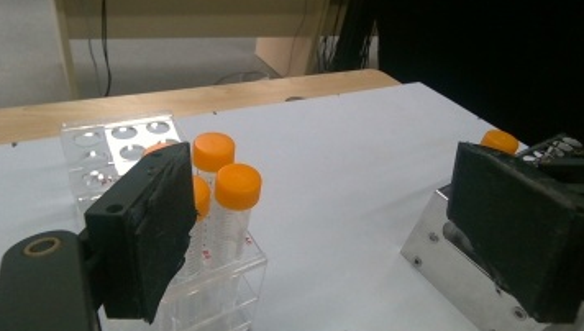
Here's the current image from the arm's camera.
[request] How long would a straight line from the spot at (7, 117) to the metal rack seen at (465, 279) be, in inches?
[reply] ~18.5 inches
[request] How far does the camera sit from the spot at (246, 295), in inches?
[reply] ~8.3 inches
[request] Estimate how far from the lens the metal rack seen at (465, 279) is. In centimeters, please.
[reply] ~26.4 centimeters
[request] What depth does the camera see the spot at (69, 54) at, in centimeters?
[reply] ~136.7 centimeters
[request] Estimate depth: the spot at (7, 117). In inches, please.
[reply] ~14.8 inches
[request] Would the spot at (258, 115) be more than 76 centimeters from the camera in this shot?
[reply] nope
